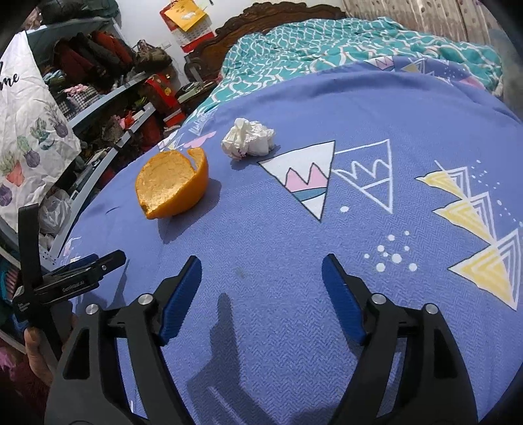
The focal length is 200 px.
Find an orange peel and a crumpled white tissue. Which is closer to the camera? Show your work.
Orange peel: at (172, 185), depth ≈ 18.7 cm
Crumpled white tissue: at (248, 139), depth ≈ 21.5 cm
Depths: 18.7 < 21.5
Closer to the camera: orange peel
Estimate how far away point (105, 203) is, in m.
0.371
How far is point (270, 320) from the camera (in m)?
0.112
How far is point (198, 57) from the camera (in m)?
1.576
